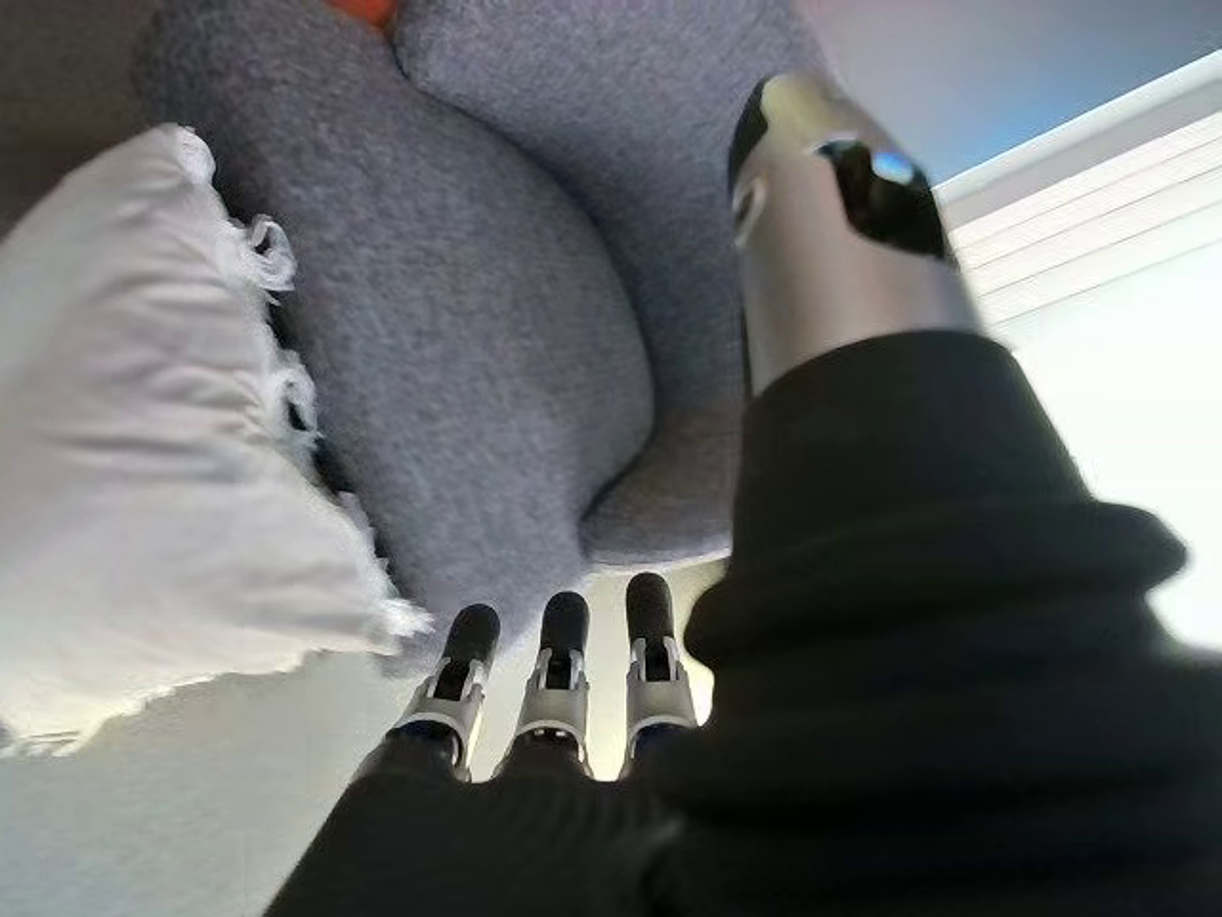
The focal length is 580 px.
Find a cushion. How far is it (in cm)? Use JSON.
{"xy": [176, 553], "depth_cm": 37.5}
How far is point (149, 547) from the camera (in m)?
0.374
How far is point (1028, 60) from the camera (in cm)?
87.9
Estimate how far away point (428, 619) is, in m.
0.449
